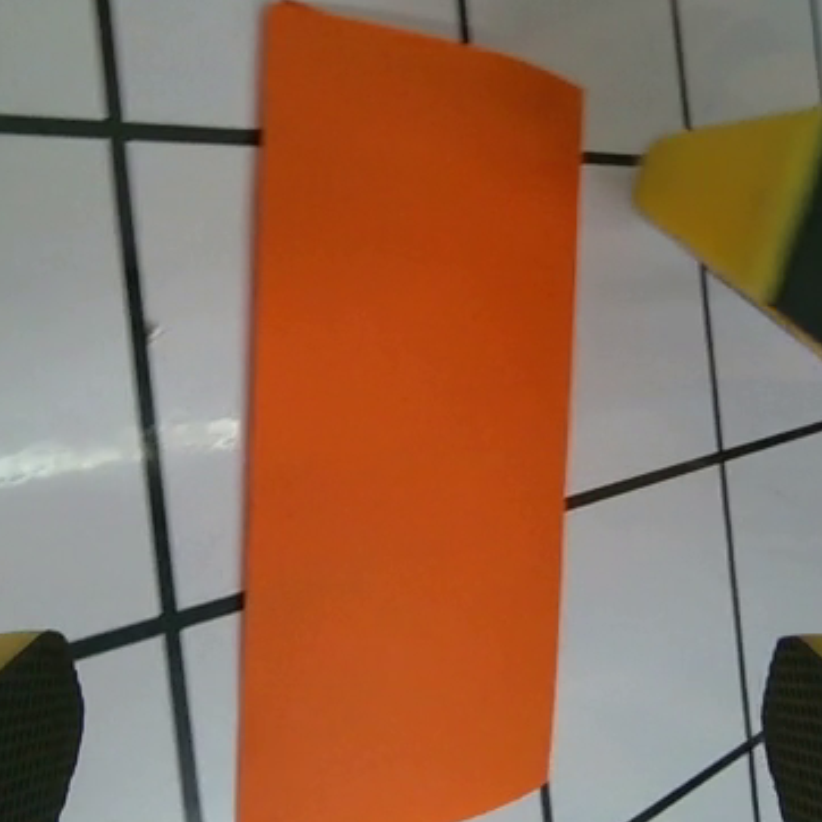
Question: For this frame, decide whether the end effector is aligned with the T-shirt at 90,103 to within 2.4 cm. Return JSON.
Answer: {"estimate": null}

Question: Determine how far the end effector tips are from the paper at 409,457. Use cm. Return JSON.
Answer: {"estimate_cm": 12.8}

